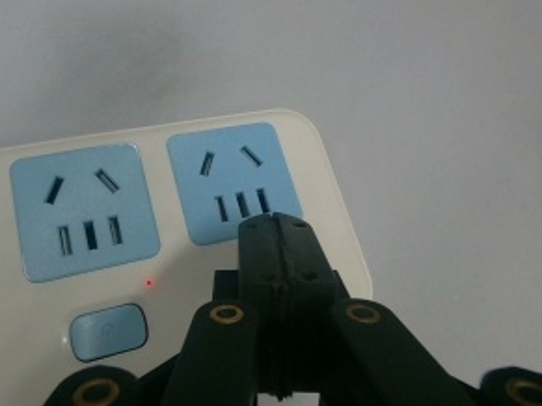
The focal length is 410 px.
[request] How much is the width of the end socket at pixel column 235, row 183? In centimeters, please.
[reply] ~3.4cm
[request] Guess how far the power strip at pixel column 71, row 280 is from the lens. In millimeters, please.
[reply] ~101mm
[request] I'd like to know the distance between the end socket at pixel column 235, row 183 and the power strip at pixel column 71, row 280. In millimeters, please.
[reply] ~51mm
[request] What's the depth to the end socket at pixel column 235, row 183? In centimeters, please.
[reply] ~11.8cm
